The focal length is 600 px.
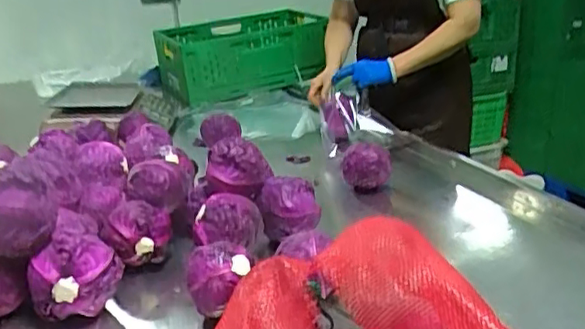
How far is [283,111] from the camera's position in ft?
7.14

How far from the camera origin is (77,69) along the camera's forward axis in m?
2.29

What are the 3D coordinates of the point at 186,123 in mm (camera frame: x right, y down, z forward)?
(-408, -157, 2323)

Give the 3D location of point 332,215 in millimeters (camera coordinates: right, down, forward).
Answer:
(103, 130, 1548)

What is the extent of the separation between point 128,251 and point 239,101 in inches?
54.42

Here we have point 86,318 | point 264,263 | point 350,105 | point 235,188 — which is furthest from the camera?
point 350,105

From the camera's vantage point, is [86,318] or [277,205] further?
[277,205]

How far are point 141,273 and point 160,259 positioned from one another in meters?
0.04

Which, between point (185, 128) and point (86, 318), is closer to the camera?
point (86, 318)

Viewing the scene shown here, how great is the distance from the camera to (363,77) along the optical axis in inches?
72.05

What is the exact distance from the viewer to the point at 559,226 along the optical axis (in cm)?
118.0

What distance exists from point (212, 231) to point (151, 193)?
137 millimetres

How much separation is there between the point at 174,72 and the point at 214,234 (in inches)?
42.34

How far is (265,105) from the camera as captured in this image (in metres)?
2.30

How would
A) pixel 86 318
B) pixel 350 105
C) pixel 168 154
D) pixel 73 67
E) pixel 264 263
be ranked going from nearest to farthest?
pixel 264 263
pixel 86 318
pixel 168 154
pixel 350 105
pixel 73 67

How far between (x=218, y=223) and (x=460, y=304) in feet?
1.74

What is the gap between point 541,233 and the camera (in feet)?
3.90

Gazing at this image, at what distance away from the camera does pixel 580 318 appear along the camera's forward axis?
88.6 centimetres

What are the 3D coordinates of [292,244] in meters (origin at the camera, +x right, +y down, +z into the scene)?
(0.001, 0.131, 0.990)

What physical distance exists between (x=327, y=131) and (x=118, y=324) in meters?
0.98

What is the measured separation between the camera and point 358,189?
1.46m

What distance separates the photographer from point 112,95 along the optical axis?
1.92 m

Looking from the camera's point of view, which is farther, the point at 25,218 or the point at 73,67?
the point at 73,67
